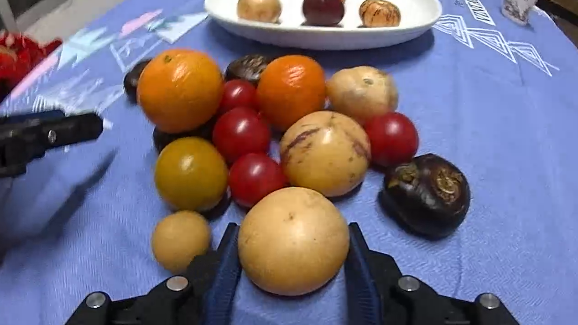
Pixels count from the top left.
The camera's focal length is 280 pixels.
Q: Before I do anything, I need to know how wide the tan round fruit at (294, 236) is. Measure in inches. Use a full sentence.
A: Edge to edge, the tan round fruit at (294, 236) spans 1.7 in.
Q: What's the camera depth reading for the tan round fruit at (294, 236)? Measure in inches. Use a full sentence.
A: The camera depth at the tan round fruit at (294, 236) is 3.8 in.
Q: Distance of the dark wrinkled fruit at (426, 193) from the lens? Measure in inches. Use a full sentence.
A: The z-distance from the camera to the dark wrinkled fruit at (426, 193) is 4.6 in.
